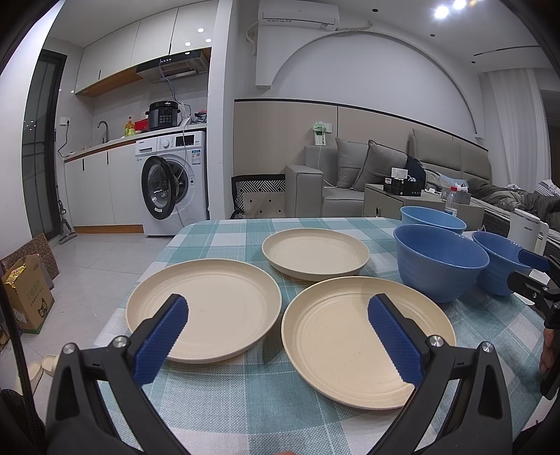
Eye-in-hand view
At which pixel can you see a washing machine, and how far away, in mm? If something is missing from the image, reply not visible.
column 175, row 182, 1289 millimeters

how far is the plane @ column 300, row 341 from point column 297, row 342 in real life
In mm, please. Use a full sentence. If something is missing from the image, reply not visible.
not visible

how far away is the sofa @ column 336, row 175 from the camera in this shot
In mm, please. Use a full sentence. If something is missing from the image, reply not visible.
Measured from the camera, the sofa @ column 336, row 175 is 1944 millimeters away.

i need the depth for point column 136, row 341
In mm, please. Use a full sentence.
The scene depth at point column 136, row 341 is 63 millimeters.

depth from camera for point column 347, row 88
In mm, please. Use a full sentence.
Along the camera's viewing axis, point column 347, row 88 is 1818 millimeters out.

Where in the image do you see a checked tablecloth, and how far from the camera (in mm)? If something is missing from the image, reply not visible.
column 245, row 403, 139 millimeters

